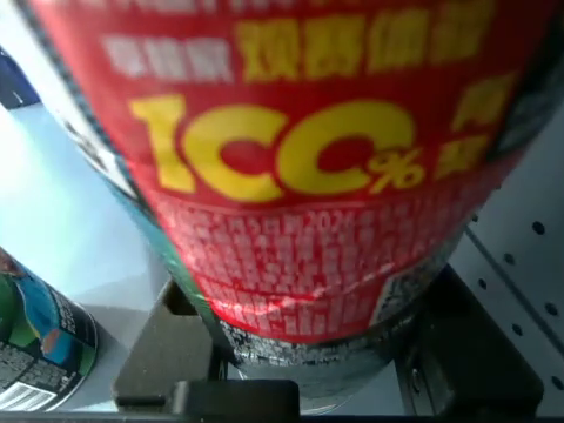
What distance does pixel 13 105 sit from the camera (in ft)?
1.157

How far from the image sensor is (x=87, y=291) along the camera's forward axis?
0.235m

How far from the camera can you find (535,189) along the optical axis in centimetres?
12.8

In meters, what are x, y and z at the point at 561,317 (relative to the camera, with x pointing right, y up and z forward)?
(0.099, -0.038, 0.137)

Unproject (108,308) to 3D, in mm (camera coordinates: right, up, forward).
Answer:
(-105, -59, 229)

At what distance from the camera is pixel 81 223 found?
265 mm

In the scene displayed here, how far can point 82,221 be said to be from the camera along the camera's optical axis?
0.266 meters

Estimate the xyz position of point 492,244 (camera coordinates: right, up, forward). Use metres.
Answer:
(0.085, -0.014, 0.157)

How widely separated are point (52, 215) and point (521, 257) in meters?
0.285

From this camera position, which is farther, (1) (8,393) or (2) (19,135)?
(2) (19,135)

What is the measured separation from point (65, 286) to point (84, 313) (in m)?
0.037

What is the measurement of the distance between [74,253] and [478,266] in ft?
0.781

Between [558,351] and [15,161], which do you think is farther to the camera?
[15,161]

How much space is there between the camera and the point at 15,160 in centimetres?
31.1

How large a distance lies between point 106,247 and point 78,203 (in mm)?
50

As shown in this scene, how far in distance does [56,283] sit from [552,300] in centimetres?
25.9

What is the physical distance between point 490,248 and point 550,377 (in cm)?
5.4

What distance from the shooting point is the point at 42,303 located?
0.173 m

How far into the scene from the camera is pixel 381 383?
0.202 m

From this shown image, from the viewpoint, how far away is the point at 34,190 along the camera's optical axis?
289 millimetres

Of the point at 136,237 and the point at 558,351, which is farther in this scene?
the point at 136,237
